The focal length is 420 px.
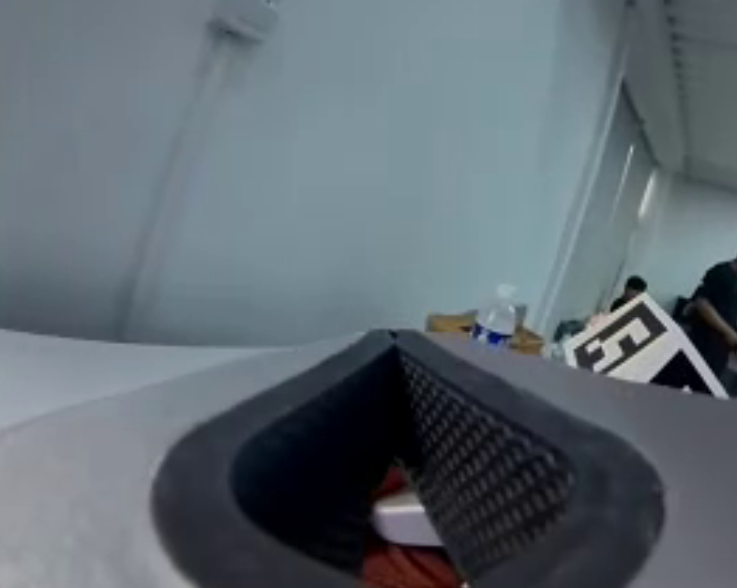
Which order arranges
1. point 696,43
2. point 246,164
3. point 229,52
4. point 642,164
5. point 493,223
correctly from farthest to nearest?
point 642,164 > point 696,43 > point 493,223 > point 246,164 > point 229,52

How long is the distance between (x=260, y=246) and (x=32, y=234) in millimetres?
363

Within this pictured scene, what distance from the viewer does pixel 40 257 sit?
501 millimetres

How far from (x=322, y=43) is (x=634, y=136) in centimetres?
323.1

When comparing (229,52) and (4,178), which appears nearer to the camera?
(4,178)

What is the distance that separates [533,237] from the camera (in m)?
1.609

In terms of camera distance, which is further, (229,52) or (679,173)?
(679,173)

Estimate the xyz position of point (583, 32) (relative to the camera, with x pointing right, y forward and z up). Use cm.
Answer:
(83.8, 127.6, 93.7)

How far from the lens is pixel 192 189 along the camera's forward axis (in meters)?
0.612

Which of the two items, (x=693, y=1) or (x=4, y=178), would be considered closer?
(x=4, y=178)

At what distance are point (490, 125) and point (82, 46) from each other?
98.5 cm

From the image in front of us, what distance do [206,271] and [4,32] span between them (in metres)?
0.455

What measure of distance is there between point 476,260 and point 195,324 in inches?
34.86

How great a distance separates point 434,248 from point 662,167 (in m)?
4.103

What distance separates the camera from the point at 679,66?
219.8 cm

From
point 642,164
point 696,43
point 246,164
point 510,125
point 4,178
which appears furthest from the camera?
point 642,164

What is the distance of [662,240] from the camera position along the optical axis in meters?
3.880

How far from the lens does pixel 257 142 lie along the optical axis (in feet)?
2.102

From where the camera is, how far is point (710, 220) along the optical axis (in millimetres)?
3635

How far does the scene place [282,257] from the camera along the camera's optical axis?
2.603 ft

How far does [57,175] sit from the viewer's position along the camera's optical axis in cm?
46.8

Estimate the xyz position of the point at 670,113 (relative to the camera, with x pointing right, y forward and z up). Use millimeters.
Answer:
(2466, 2743, 1266)

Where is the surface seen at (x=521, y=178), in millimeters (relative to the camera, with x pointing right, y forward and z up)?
(517, 1338, 363)
